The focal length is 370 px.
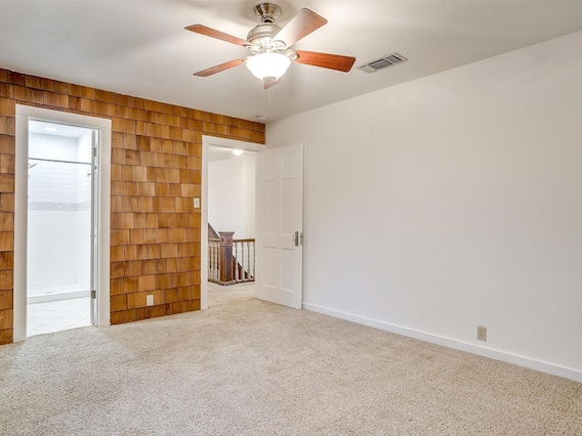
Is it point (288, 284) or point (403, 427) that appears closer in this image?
point (403, 427)

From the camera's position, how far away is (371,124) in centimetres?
416

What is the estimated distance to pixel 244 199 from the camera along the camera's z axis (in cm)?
855

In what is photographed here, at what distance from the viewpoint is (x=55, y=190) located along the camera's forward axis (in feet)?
19.6

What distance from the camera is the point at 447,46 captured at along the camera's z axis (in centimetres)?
300

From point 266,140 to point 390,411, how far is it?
4134 millimetres

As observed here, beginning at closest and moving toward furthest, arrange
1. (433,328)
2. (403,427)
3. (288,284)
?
1. (403,427)
2. (433,328)
3. (288,284)

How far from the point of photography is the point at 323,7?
244 cm

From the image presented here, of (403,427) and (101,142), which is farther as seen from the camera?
(101,142)

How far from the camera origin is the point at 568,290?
2.79 meters

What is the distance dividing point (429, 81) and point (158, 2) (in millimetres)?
2528

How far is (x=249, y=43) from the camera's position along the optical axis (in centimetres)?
253

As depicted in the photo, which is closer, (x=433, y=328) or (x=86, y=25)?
(x=86, y=25)

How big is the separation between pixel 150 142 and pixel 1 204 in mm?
1594

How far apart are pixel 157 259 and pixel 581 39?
4534mm

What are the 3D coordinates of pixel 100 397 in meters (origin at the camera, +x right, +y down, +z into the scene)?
(-1.26, 1.19, 2.49)

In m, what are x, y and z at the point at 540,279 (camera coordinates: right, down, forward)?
(1.97, 0.49, 2.92)

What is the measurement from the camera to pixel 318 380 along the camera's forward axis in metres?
2.75

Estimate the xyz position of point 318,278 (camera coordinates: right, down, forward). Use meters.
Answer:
(0.35, 0.78, 4.77)

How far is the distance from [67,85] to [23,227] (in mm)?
1509

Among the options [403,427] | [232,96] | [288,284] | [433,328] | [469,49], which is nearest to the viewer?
[403,427]

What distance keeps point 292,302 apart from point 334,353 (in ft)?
5.69

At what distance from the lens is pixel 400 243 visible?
388 centimetres
